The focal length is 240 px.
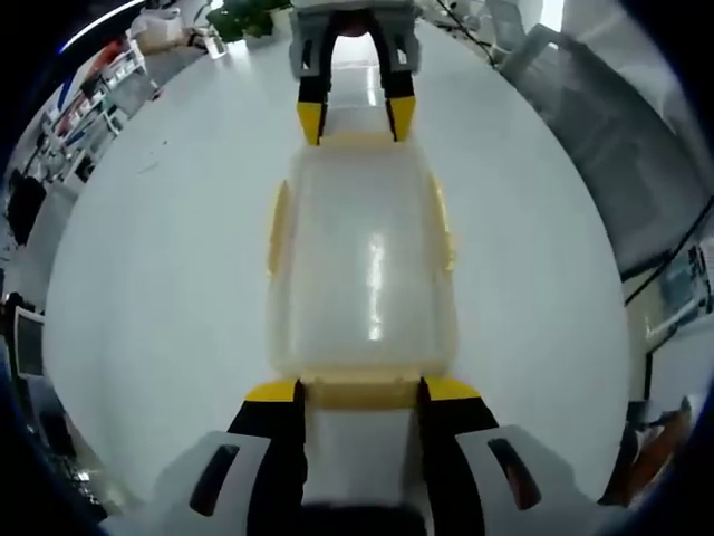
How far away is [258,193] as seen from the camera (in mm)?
177

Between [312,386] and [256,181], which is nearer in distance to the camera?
[312,386]

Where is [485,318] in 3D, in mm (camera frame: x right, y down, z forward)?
(77, 31, 133)

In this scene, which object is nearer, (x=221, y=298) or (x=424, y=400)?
(x=424, y=400)

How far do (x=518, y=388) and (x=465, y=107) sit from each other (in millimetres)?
293

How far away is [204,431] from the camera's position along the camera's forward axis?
0.357ft

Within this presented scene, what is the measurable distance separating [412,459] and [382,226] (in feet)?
0.495

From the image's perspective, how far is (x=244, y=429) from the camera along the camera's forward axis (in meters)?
0.060

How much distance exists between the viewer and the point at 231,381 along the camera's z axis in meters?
0.124

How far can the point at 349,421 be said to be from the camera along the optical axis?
0.378 feet

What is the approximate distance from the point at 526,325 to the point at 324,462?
0.511 ft

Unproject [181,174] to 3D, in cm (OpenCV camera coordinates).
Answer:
(-21.4, -11.1, 20.1)

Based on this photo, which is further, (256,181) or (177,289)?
(256,181)

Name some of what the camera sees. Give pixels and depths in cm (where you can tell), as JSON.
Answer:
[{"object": "white table", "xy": [167, 279], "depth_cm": 15.2}, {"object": "clear plastic container", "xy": [363, 257]}]

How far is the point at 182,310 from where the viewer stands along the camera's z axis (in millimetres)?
142

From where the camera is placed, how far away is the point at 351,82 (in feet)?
0.813

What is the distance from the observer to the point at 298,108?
0.151m

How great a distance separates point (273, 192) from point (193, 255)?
0.086 m
